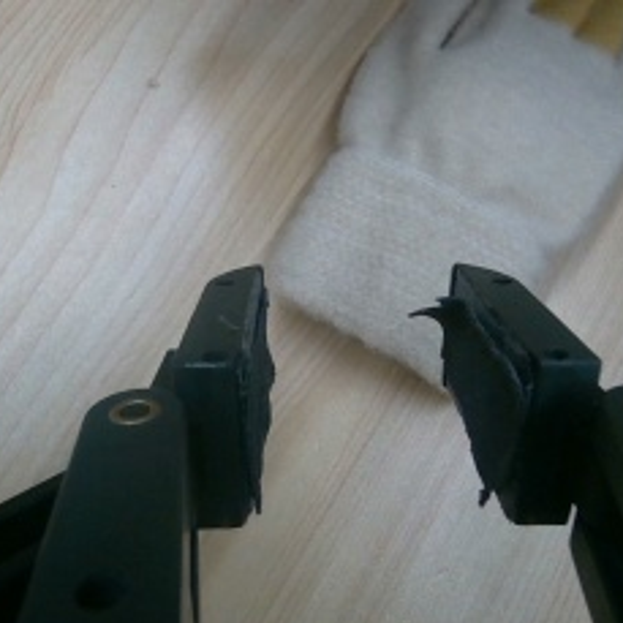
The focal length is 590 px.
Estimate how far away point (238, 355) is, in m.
0.081
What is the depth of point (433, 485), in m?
0.173
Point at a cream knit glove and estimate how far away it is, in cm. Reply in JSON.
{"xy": [477, 150], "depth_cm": 17.6}
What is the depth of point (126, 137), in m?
0.194
